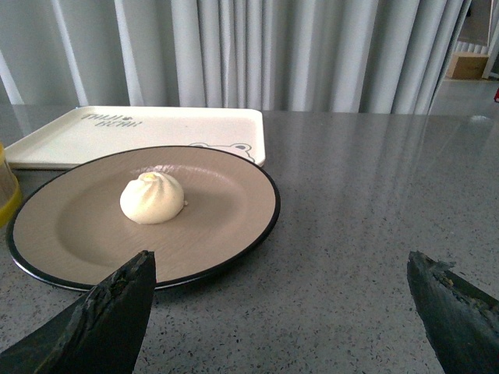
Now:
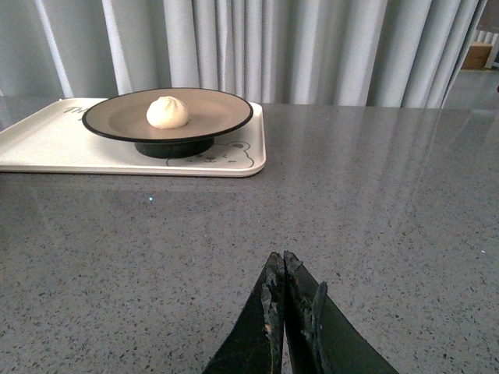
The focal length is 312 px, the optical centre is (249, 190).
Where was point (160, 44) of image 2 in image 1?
[168, 55]
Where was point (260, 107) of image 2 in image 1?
[260, 113]
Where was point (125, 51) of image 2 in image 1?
[137, 63]
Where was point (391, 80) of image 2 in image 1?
[382, 87]
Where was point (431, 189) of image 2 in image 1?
[412, 183]
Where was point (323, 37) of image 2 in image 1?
[318, 49]
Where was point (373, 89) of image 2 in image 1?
[366, 96]
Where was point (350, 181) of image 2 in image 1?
[340, 176]
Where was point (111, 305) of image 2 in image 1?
hidden
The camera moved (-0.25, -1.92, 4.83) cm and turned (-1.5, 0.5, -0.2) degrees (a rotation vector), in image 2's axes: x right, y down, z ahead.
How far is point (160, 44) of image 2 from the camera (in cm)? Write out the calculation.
Match in image 1: (168, 55)
Lens distortion: small
Corrected for the turn = (168, 55) rotated by (1.5, -0.5, 0.2) degrees = (165, 45)
Shift in x = 165 - 160 = 5 px, too small to triangulate
Depth ≈ 62.3 cm
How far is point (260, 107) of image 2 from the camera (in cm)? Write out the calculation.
Match in image 1: (260, 113)
Lens distortion: small
Corrected for the turn = (260, 113) rotated by (1.5, -0.5, 0.2) degrees = (258, 104)
Shift in y = 104 - 107 = -3 px, too small to triangulate
Depth ≈ 56.9 cm
